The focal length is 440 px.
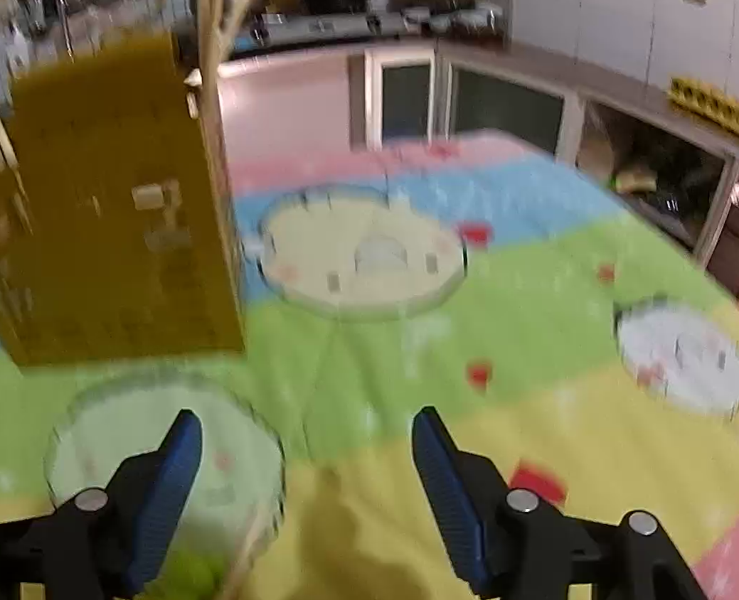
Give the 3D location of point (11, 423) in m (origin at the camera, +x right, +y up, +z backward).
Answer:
(-0.191, -0.069, -0.172)

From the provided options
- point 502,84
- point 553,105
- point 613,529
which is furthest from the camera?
point 502,84

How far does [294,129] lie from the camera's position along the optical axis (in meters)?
1.247

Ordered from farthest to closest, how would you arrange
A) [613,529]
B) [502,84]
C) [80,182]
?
[502,84], [80,182], [613,529]

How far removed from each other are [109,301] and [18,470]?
10.3 cm

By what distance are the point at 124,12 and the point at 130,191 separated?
4.779ft

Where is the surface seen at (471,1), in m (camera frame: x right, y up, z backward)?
(0.527, 1.363, -1.647)

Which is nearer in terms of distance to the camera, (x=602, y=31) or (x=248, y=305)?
(x=248, y=305)

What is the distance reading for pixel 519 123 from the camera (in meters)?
1.289

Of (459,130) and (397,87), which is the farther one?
(459,130)

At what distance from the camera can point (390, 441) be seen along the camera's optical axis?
0.188m

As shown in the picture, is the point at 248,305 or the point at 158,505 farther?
the point at 248,305

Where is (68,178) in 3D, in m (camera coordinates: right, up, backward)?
(-0.125, 0.053, -0.149)

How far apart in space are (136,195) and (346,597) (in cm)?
18.3

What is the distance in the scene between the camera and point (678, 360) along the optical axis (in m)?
0.212

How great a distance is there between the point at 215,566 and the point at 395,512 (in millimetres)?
74

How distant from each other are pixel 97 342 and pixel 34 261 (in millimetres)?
58

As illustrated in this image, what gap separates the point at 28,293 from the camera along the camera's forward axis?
6.91 inches

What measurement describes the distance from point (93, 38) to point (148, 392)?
1.455 metres

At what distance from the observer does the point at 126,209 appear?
16.5cm

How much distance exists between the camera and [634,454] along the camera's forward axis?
17.4cm

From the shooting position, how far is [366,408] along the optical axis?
0.201 meters

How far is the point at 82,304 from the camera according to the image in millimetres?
188
